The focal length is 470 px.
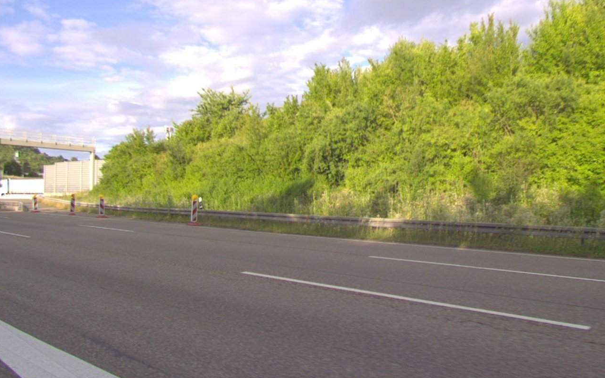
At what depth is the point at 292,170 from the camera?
2890cm

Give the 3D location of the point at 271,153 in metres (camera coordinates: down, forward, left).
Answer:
(-2.12, 29.53, 1.86)

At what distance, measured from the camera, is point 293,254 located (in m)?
11.6

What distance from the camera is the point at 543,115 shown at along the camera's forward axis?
21.1 meters

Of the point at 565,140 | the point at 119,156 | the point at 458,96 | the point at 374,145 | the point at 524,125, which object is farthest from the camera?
the point at 119,156

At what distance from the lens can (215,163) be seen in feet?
117

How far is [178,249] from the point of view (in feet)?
42.3

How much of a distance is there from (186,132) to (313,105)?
26.7 meters

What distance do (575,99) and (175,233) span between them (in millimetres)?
17615

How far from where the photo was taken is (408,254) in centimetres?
1169

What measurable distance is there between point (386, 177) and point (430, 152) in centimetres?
242

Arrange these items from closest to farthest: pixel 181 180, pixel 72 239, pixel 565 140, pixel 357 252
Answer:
pixel 357 252 → pixel 72 239 → pixel 565 140 → pixel 181 180

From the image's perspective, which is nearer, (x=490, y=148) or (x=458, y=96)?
(x=490, y=148)

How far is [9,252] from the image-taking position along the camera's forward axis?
41.8 ft

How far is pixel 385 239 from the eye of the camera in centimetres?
1621

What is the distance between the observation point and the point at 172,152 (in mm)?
50170

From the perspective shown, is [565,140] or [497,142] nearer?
[565,140]

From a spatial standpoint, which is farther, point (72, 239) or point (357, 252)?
point (72, 239)

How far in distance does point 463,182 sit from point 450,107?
5.77 metres

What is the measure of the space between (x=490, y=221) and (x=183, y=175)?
31.0m

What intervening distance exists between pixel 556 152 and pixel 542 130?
168 cm

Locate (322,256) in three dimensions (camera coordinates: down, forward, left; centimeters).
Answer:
(157, 1132, -51)

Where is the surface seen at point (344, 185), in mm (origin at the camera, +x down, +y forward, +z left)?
(-212, 28558, -2597)
